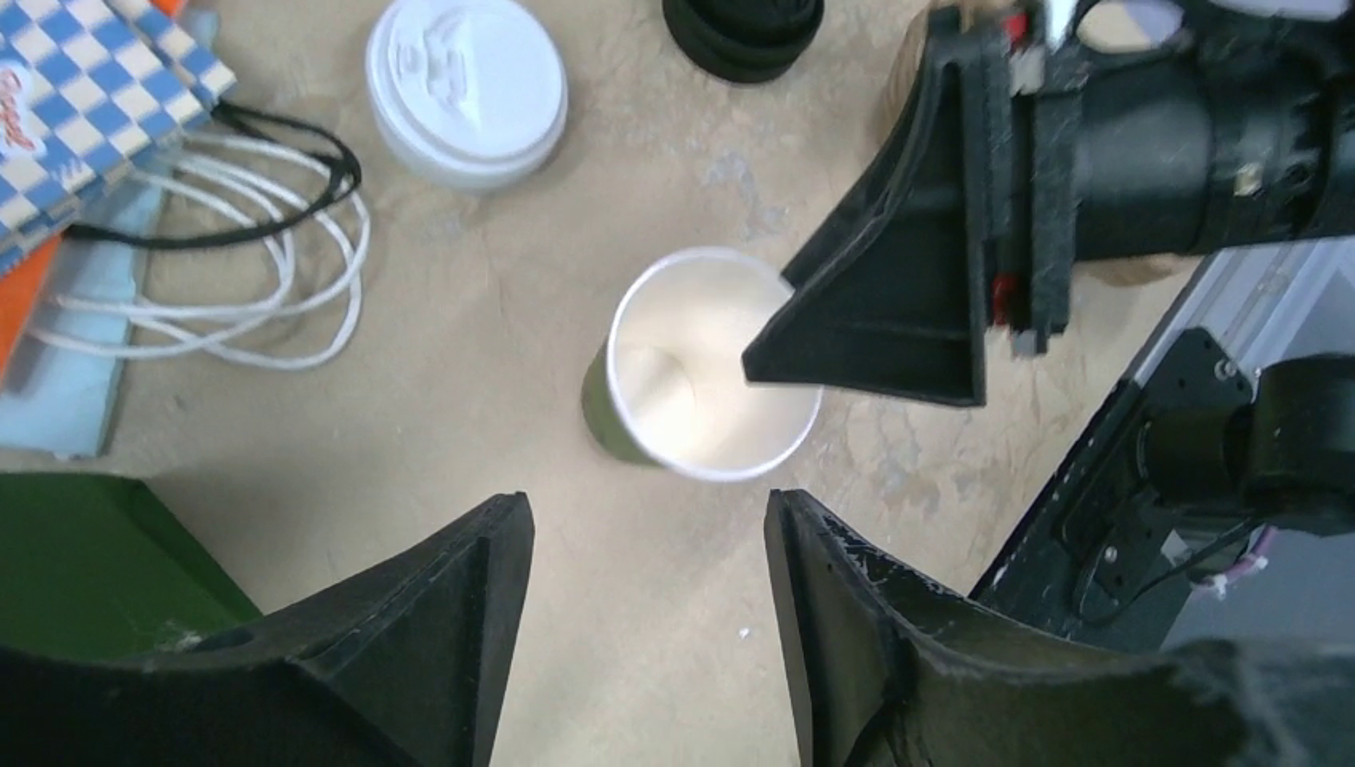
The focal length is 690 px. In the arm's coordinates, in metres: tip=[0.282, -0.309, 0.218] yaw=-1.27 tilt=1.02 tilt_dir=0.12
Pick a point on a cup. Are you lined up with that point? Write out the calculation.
Cup: pixel (679, 416)
Going straight down, the gripper lands at: (550, 502)
Error right in the image ≈ 0.062 m
Error up in the image ≈ 0.044 m
Image right, in the arm's axes = (cos(yaw), sin(yaw)) = (cos(-1.27), sin(-1.27)) = (0.296, -0.955)
Image up, in the arm's axes = (-sin(yaw), cos(yaw)) = (0.955, 0.296)
Move = error right × image right + error up × image up = 0.062 × (0.296, -0.955) + 0.044 × (0.955, 0.296) = (0.060, -0.046) m
Goal = tip + move = (0.282, -0.309) + (0.060, -0.046) = (0.342, -0.355) m
Distance to move = √(0.060² + (-0.046)²) = 0.076 m
Lined up (within 0.02 m)? 0.076 ≥ 0.02, so no
